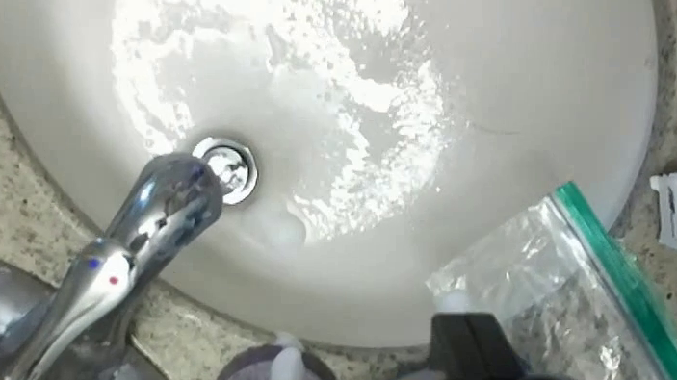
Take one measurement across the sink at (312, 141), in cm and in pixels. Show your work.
True size ~ 35.8 cm
Opposite edges: (25, 141), (648, 141)
Size in the image = 648 - 25 = 623 px
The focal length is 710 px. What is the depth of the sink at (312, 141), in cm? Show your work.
Distance = focal length * true size / size in the image = 710 * 35.8 / 623 = 40.8 cm
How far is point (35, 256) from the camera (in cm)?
40.1
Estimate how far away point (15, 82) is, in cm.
39.0
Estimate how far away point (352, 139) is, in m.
0.406
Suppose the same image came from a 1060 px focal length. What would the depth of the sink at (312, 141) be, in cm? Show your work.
Distance = focal length * true size / size in the image = 1060 * 35.8 / 623 = 60.9 cm
